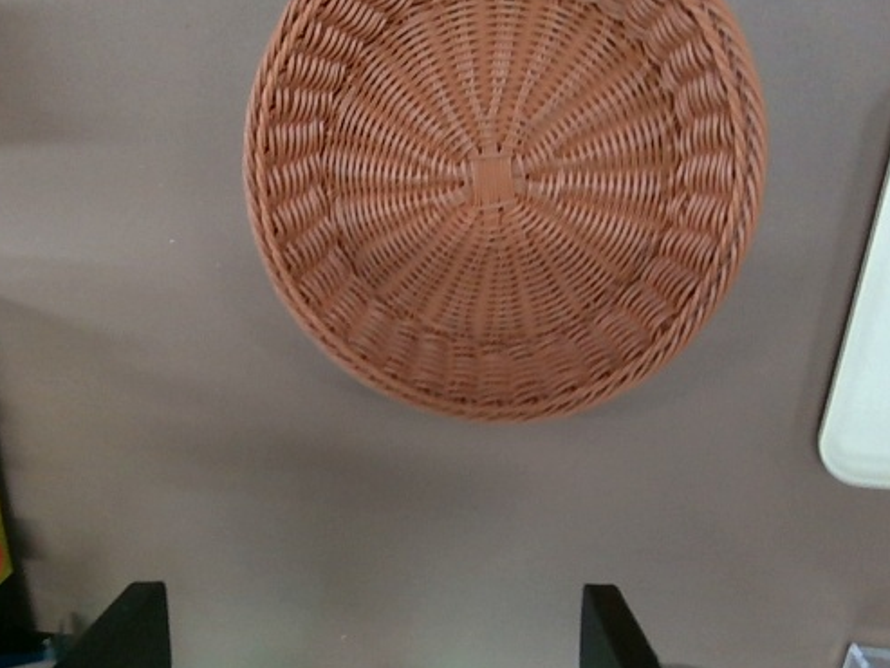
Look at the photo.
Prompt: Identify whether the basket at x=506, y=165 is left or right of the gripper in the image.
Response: right

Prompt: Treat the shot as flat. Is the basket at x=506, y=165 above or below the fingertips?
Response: above

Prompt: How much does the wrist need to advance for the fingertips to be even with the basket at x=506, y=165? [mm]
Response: 294 mm

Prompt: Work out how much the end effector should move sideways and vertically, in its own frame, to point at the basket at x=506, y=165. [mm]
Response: 59 mm to the right / 131 mm up

